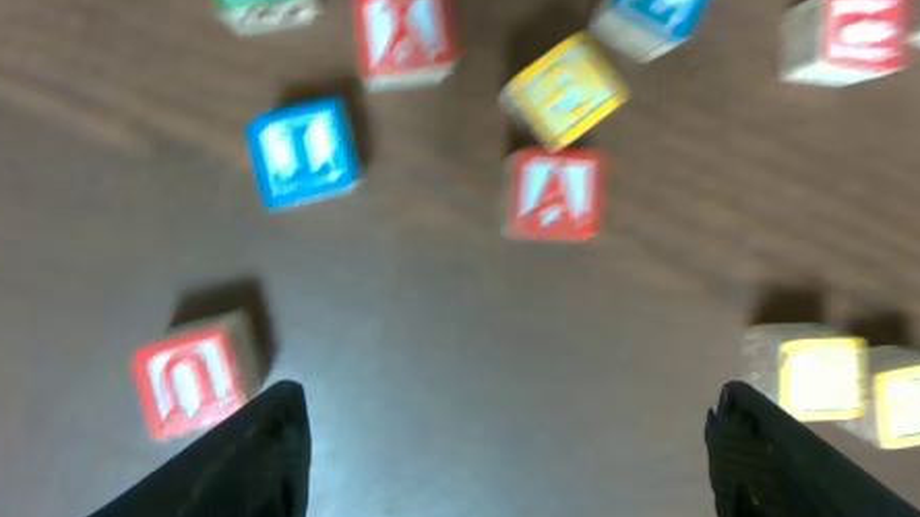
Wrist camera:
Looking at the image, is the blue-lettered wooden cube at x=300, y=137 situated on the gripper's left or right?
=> left
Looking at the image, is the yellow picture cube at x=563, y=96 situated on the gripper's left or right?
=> right
